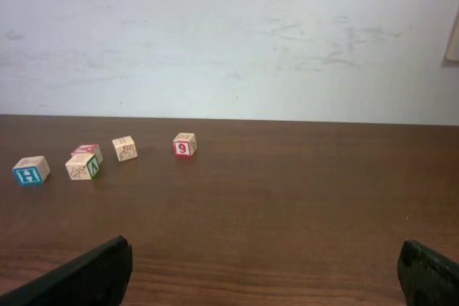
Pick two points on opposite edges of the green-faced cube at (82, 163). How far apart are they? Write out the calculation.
Real size ≈ 3.9 cm
Opposite edges: (82, 153), (82, 179)
Apparent size = 179 - 153 = 26 px
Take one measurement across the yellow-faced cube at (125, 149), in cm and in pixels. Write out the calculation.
Real size ≈ 3.6 cm
Opposite edges: (122, 138), (128, 158)
Apparent size = sqrt((128 - 122)^2 + (158 - 138)^2) = 21 px
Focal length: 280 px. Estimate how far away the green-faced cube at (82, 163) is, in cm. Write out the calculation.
Depth = focal length * real size / apparent size = 280 * 3.9 / 26 = 42.0 cm
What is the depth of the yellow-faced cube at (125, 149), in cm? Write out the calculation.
Depth = focal length * real size / apparent size = 280 * 3.6 / 21 = 48.0 cm
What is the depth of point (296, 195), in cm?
39.7
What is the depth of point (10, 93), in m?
0.63
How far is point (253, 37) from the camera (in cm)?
54.6
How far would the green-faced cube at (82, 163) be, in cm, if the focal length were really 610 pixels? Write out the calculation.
Depth = focal length * real size / apparent size = 610 * 3.9 / 26 = 91.5 cm
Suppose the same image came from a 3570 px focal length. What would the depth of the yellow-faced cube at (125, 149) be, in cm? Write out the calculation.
Depth = focal length * real size / apparent size = 3570 * 3.6 / 21 = 612.0 cm
